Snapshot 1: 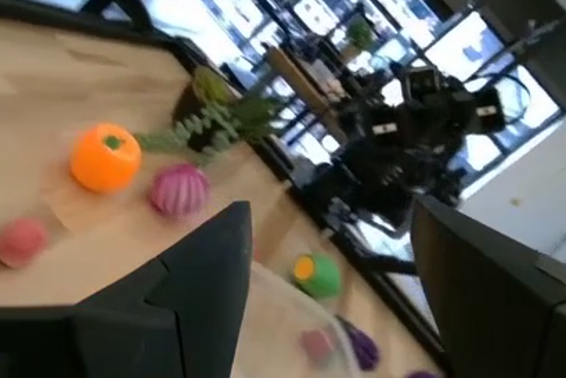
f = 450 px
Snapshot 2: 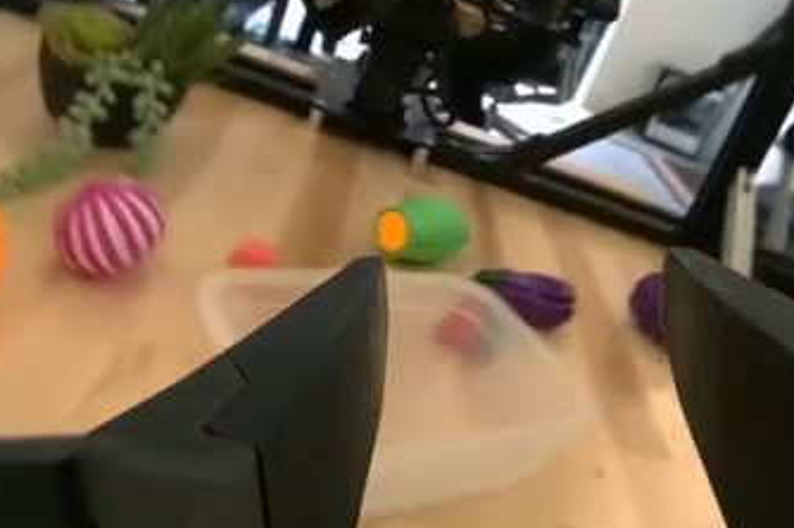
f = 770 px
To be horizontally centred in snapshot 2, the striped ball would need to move right.
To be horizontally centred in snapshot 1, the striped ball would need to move right.
